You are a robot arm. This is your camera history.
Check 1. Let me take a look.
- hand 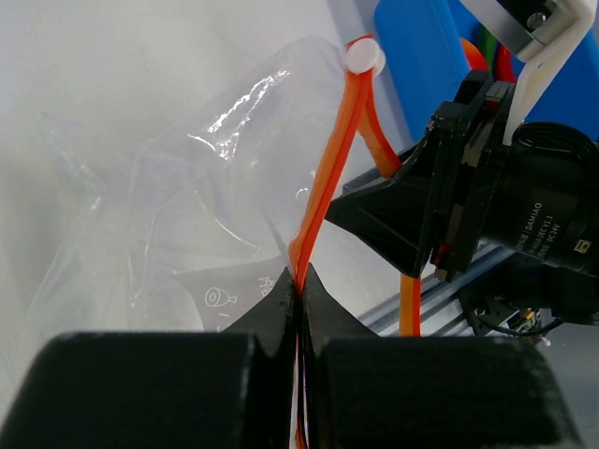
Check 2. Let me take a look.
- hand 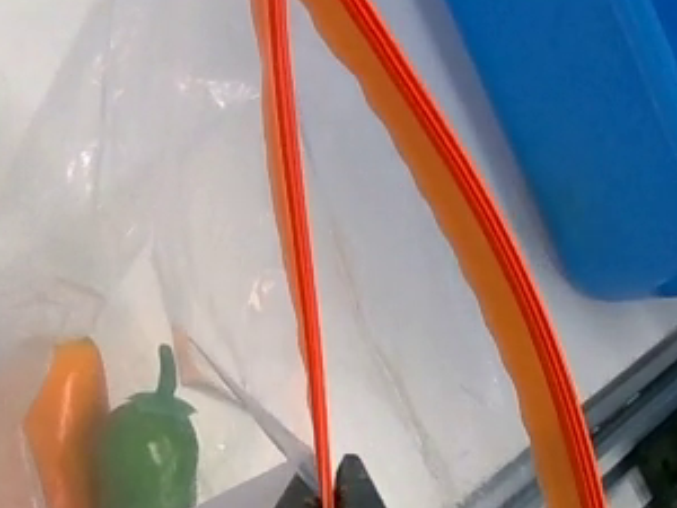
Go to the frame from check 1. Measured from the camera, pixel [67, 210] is 12.7 inches away.
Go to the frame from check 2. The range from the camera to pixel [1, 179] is 14.0 inches.
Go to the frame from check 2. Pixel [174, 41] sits 15.9 inches from the camera.
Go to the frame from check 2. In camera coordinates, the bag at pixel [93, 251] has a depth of 14.3 inches.
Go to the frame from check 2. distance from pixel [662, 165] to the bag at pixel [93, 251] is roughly 10.0 inches
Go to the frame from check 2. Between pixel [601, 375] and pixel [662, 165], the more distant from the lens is pixel [601, 375].
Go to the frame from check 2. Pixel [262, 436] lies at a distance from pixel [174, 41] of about 7.0 inches.
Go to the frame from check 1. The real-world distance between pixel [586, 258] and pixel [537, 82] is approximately 3.4 inches.
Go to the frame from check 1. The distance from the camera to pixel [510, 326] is 20.6 inches.
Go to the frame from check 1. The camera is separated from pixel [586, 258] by 6.7 inches.
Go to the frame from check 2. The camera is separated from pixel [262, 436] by 15.0 inches.
